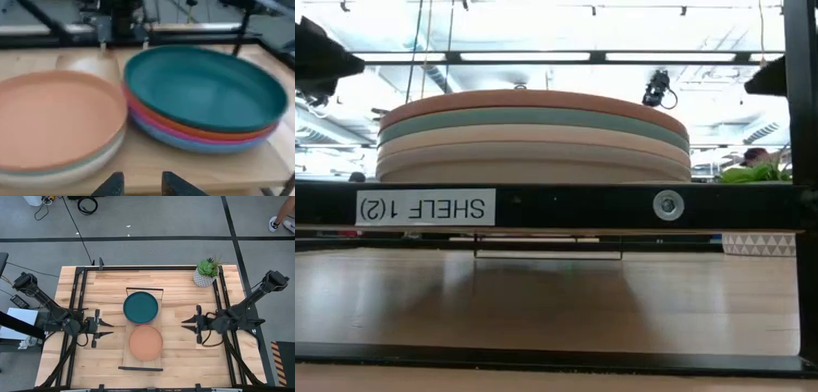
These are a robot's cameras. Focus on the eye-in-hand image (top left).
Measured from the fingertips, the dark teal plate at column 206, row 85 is 11.7in away.
